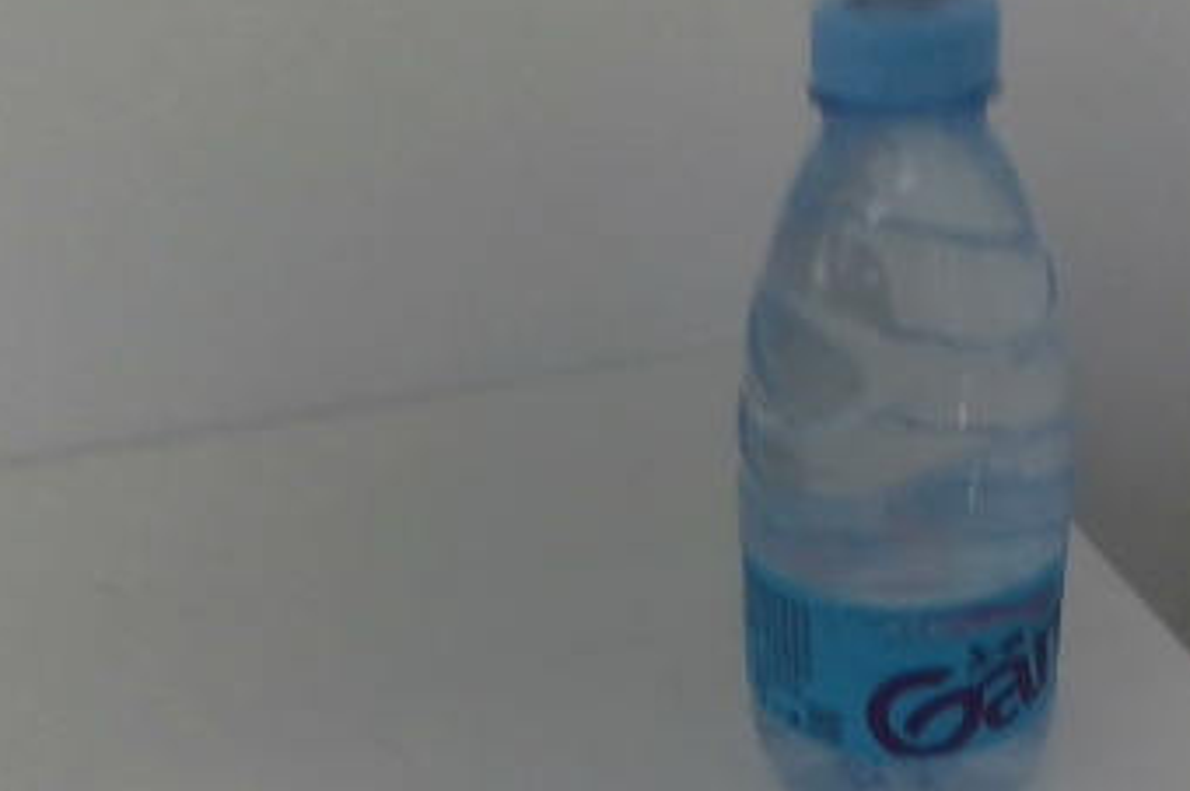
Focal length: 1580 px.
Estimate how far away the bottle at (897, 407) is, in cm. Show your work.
Physical span ≈ 6.3 cm
Edges: (740, 407), (1069, 407)
Span in the image = 1069 − 740 = 329 px
Depth = focal length × physical span / span in the image = 1580 × 6.3 / 329 = 30.3 cm
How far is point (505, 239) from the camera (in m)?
0.505
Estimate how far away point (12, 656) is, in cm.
42.3
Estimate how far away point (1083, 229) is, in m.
0.540
